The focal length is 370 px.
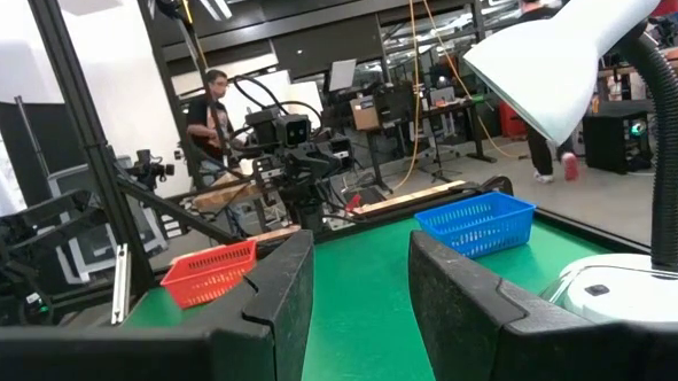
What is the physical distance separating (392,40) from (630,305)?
481.1 cm

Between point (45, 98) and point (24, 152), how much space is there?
50.4 cm

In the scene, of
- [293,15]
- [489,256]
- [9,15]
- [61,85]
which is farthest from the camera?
[293,15]

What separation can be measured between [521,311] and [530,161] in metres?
4.43

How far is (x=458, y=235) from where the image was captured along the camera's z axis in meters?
0.53

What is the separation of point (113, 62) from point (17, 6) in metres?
0.80

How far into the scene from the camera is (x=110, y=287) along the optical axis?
0.76 m

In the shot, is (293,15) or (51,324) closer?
(51,324)

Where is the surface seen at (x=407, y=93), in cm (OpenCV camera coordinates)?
(76.6, -108.1, 417.0)

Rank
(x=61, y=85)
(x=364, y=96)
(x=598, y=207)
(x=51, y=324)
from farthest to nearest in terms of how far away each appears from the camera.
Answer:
1. (x=364, y=96)
2. (x=598, y=207)
3. (x=51, y=324)
4. (x=61, y=85)

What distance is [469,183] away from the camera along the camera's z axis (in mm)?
851

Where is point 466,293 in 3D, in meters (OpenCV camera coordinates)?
(0.024, 0.020, 0.072)

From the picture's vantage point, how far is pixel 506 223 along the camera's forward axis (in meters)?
0.53

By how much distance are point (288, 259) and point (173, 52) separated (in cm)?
416.3

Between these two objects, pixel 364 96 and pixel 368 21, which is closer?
pixel 364 96

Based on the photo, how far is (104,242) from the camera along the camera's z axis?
89.60 inches

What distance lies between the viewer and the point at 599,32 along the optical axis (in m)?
0.31

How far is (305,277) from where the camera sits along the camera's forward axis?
0.268 feet

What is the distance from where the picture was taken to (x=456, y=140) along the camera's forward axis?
5120 mm

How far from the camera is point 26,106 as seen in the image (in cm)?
299.7

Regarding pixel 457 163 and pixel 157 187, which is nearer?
pixel 157 187

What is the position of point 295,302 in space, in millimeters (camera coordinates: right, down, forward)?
(-8, 22, 72)

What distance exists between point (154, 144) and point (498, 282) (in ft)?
11.99
